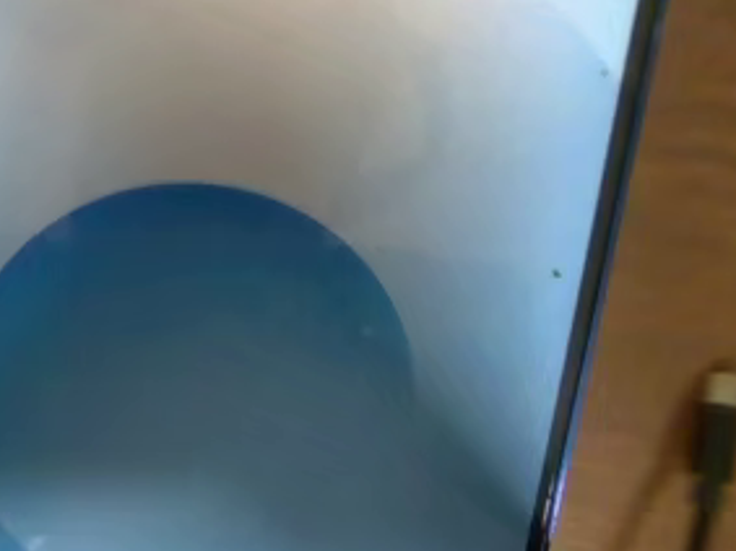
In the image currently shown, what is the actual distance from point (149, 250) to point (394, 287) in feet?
0.073

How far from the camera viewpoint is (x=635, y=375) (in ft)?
0.707

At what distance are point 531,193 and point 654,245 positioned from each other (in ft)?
0.461

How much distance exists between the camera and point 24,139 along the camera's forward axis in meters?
0.068

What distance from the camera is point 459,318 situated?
8.0 centimetres

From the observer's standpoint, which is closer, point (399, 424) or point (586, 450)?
point (399, 424)

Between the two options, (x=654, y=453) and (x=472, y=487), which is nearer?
(x=472, y=487)

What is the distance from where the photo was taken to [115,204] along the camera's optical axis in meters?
0.071

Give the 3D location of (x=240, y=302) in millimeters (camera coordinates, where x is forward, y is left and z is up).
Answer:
(76, 12, -2)

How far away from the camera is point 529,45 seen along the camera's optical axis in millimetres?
75

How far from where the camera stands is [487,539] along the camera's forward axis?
0.289 ft

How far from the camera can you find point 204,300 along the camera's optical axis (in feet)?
0.247

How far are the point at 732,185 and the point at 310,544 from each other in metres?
0.161

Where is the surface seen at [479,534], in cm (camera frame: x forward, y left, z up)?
(8.8, -1.1, -2.6)

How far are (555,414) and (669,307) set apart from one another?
13.9 centimetres

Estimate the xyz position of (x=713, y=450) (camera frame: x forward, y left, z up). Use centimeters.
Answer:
(22.5, -8.3, -4.3)

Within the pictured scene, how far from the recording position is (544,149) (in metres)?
0.077

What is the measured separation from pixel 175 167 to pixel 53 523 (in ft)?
0.122

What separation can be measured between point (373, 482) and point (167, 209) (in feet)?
0.110

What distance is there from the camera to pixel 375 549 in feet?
0.281

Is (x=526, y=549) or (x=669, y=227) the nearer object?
(x=526, y=549)
